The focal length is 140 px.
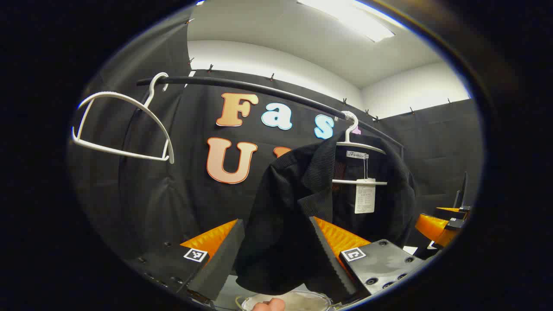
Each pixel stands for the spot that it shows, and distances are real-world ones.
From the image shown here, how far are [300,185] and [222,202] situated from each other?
24.63 inches

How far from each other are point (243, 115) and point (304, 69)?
5.313 feet

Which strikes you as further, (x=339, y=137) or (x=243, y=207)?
(x=243, y=207)

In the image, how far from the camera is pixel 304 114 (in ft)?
3.48

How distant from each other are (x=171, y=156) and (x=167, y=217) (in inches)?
22.79

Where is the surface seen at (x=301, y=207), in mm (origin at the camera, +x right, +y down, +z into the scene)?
(51, 111, 252)

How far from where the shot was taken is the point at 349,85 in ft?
6.87

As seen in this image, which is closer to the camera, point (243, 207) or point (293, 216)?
point (293, 216)

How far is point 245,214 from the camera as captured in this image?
75.0 cm

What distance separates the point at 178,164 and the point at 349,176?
0.88 metres

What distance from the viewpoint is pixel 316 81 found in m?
1.73

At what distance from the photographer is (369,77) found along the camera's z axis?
1.94 meters

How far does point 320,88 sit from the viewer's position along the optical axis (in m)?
1.71

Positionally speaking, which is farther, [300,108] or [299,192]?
[300,108]

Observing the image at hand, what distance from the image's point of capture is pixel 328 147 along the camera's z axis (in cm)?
28.6

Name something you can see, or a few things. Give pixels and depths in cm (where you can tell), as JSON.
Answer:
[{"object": "black jacket", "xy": [302, 194], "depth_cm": 29.3}, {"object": "empty white hanger", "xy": [125, 125]}, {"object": "black rail", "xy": [259, 90], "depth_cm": 23.9}, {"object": "pale laundry hamper", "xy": [298, 300]}, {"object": "paper tag", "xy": [365, 196], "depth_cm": 26.8}]

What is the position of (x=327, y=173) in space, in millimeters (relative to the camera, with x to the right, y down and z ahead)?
(105, 38, 265)

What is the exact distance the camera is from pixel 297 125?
3.302 ft
